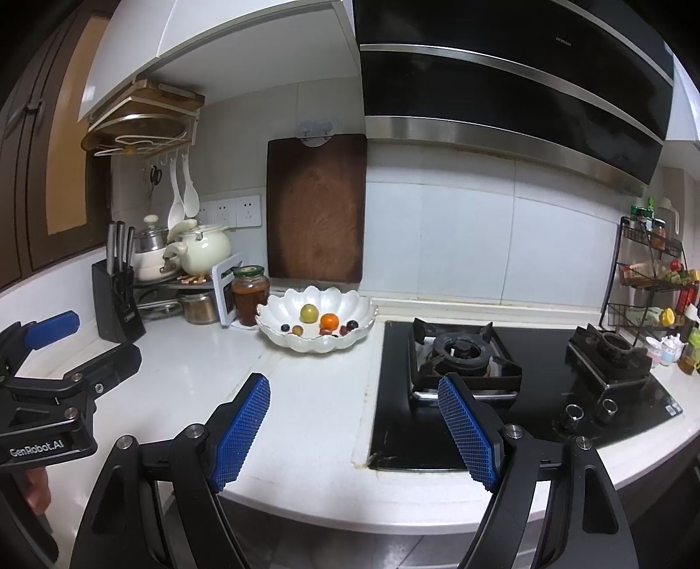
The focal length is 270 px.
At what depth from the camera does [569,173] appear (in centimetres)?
52.0

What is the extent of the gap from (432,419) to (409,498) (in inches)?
5.68

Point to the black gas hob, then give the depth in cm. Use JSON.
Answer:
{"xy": [464, 350], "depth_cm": 47.7}

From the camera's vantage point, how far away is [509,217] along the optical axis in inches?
24.06

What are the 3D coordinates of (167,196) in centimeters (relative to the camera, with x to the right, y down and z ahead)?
(-58.7, -32.9, 65.6)

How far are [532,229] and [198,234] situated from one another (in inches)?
35.31

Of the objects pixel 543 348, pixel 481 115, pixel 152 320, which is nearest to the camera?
pixel 481 115

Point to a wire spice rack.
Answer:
(652, 272)

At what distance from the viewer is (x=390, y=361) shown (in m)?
0.538

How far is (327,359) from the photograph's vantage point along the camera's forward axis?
550 mm

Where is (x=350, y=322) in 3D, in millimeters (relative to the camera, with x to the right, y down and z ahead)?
(-8, 50, 641)

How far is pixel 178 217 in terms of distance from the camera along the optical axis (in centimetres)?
63.9

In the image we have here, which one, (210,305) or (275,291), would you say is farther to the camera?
(275,291)

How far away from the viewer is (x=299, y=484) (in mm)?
276

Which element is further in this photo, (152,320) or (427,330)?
(152,320)

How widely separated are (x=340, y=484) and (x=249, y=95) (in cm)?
92.7

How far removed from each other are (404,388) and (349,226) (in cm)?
41.0

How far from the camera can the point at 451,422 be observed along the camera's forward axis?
0.099 metres

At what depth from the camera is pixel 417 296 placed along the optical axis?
73.7 cm
